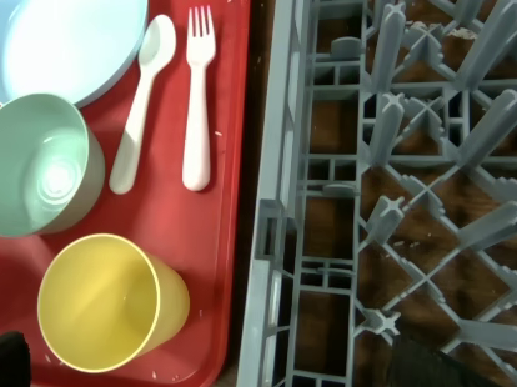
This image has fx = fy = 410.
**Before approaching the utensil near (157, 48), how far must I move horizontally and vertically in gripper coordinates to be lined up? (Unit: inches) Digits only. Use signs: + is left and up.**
[1.8, 1.9]

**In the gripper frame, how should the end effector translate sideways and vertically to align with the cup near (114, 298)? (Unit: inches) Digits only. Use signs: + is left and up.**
[2.7, -4.5]

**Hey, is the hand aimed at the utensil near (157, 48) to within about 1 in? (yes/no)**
No.

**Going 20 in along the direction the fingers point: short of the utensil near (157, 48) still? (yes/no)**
No.

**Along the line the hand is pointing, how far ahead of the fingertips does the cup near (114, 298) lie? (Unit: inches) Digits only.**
6.5

